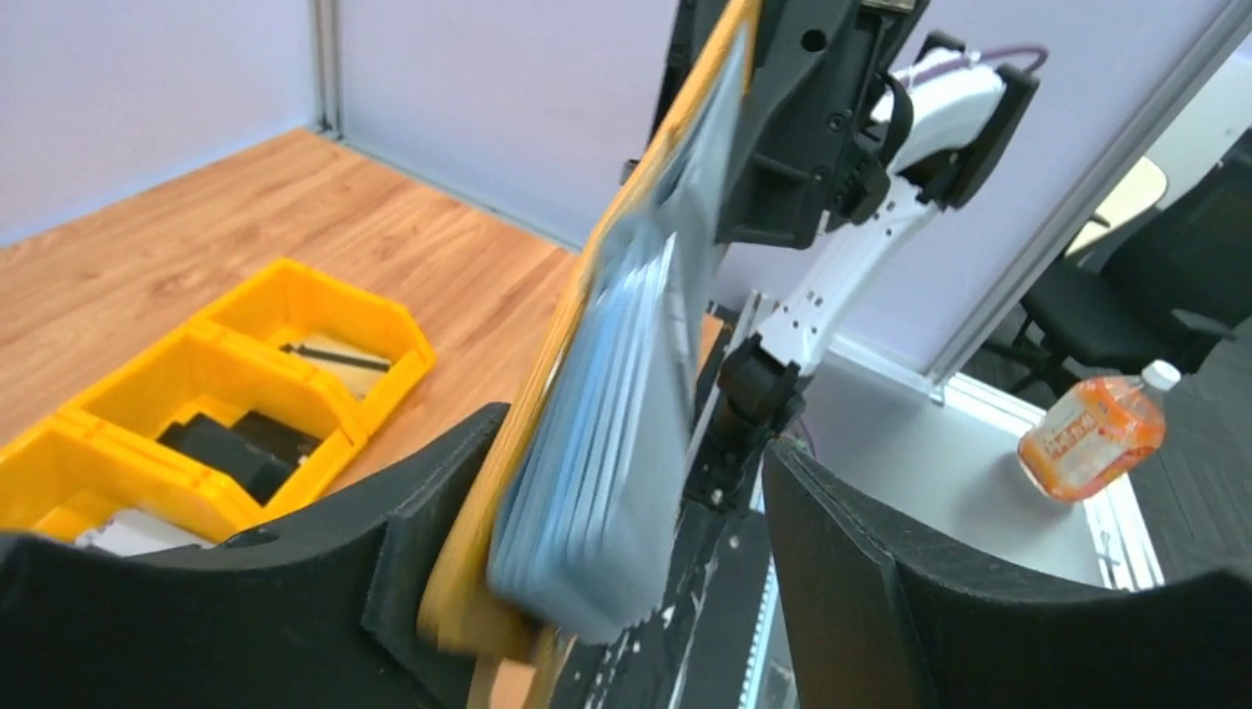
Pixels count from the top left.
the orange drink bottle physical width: 11.2 centimetres
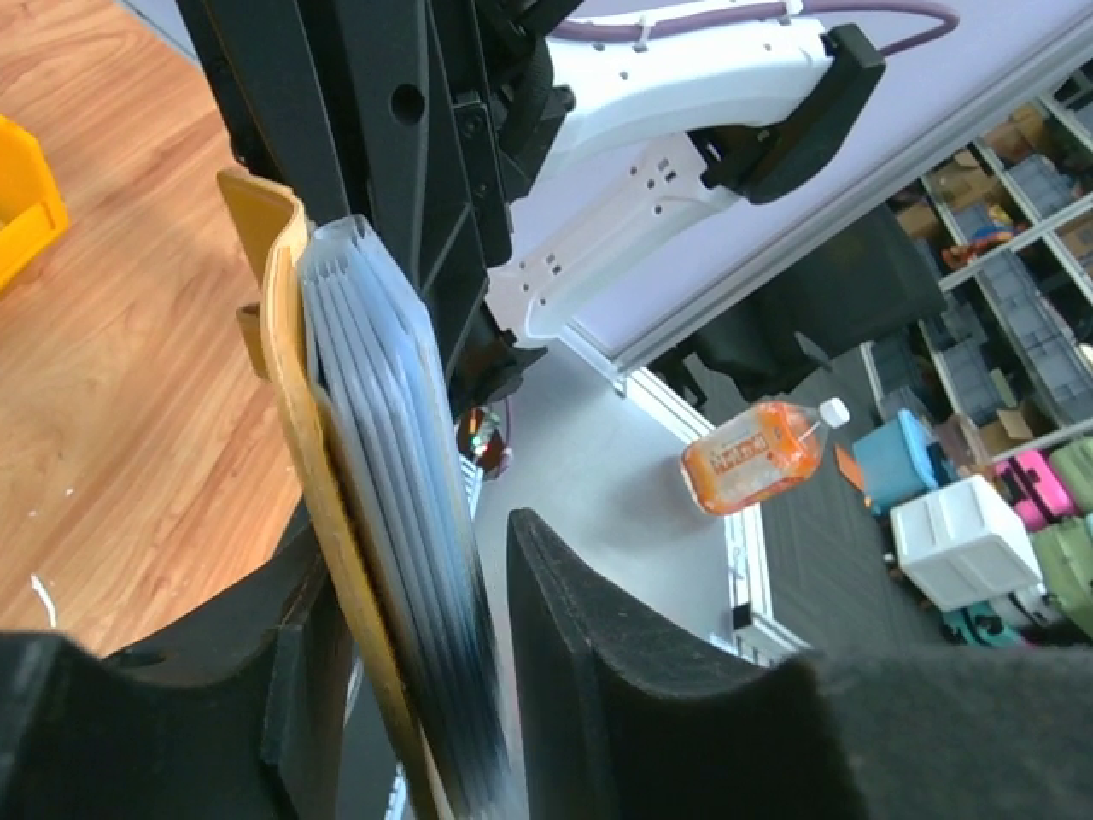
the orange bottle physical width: 10.5 centimetres
